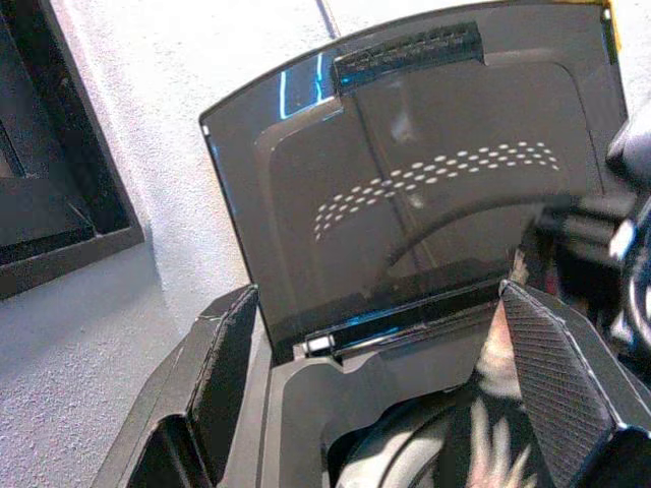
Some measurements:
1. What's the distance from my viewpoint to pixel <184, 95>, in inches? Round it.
I'd say 23in.
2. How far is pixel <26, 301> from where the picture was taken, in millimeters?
I'd estimate 380mm.
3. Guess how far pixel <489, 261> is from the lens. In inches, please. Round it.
18in.
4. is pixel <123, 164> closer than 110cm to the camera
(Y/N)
Y
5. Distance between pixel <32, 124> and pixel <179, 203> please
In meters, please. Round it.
approx 0.20m
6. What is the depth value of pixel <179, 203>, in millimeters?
About 610mm.
